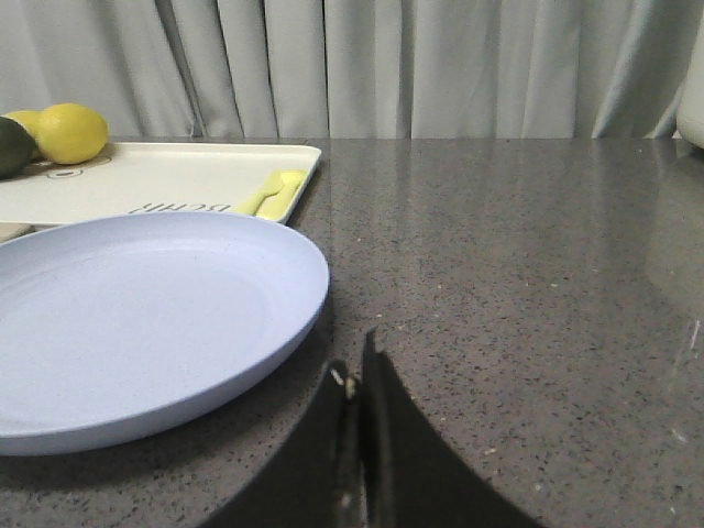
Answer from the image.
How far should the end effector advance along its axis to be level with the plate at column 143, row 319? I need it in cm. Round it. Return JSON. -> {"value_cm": 18}
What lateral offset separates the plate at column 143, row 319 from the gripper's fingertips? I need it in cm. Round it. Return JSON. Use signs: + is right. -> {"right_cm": -12}
